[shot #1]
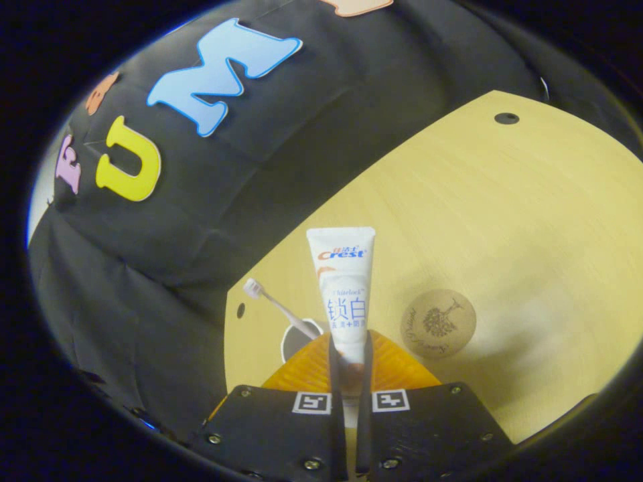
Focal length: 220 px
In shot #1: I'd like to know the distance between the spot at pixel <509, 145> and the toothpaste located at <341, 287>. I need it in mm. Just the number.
419
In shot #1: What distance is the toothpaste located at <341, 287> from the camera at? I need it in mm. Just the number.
127
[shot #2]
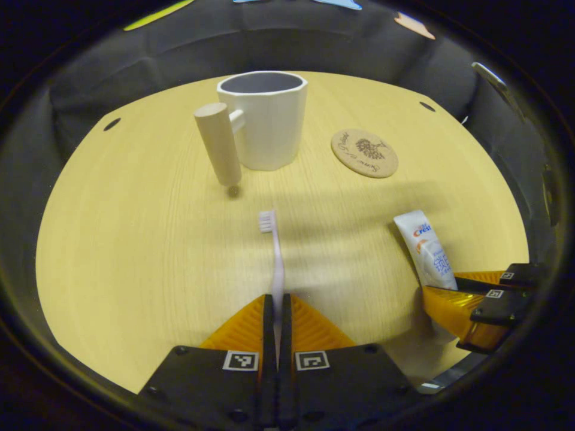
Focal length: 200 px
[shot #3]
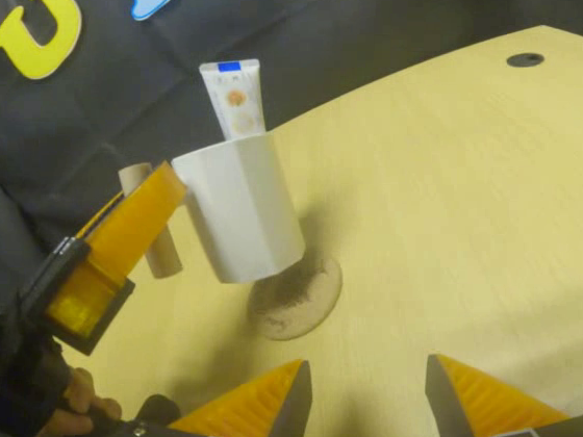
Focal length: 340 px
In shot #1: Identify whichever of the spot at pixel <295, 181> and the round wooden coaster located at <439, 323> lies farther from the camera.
spot at pixel <295, 181>
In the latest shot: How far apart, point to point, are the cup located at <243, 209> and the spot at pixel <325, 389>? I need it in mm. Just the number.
150
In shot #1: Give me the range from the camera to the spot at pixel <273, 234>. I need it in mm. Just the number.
675
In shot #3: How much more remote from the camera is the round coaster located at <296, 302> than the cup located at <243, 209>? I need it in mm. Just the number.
38
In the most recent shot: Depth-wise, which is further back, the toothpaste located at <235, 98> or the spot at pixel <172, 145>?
spot at pixel <172, 145>
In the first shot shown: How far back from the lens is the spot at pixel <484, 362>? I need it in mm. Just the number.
154
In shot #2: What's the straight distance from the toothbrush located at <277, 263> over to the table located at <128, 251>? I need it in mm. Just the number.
173
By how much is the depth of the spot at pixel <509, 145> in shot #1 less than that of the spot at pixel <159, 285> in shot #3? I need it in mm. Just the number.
196
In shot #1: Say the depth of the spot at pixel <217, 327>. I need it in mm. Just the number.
949
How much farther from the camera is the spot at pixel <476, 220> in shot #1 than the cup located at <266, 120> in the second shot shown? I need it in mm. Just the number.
107
